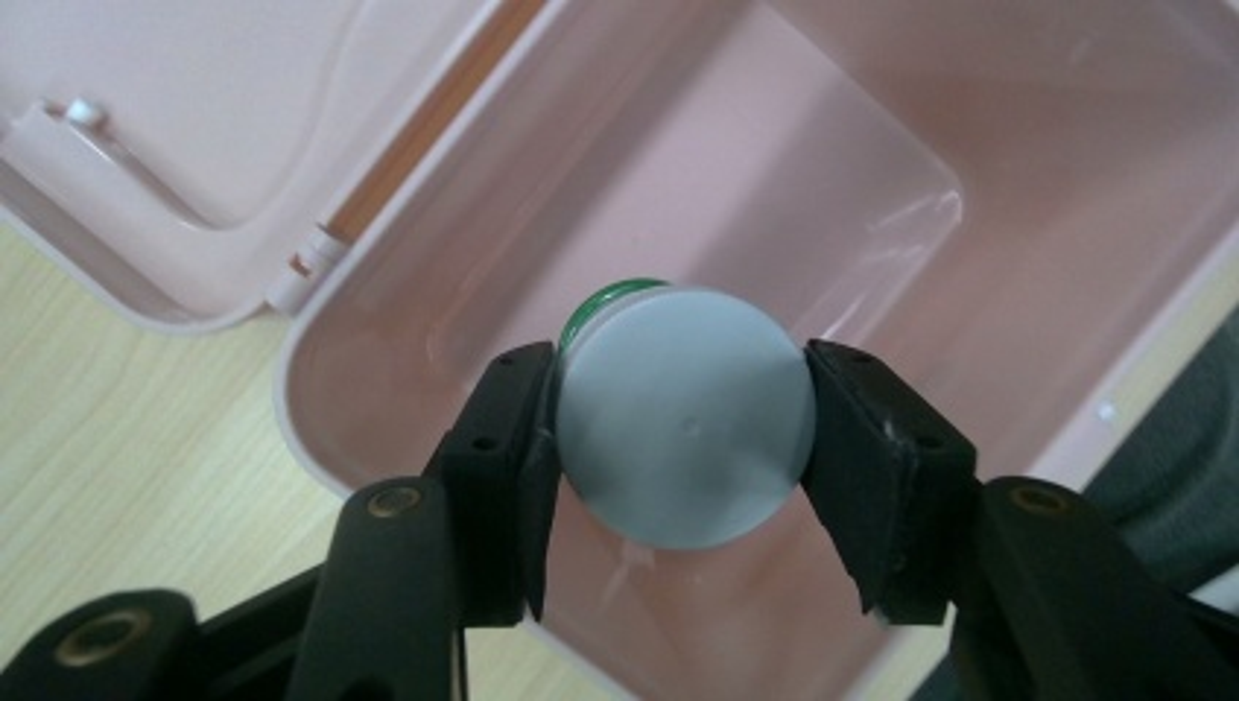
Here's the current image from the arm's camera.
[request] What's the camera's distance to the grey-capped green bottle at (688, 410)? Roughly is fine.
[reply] 4 inches.
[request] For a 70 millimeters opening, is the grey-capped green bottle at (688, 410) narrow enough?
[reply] Yes
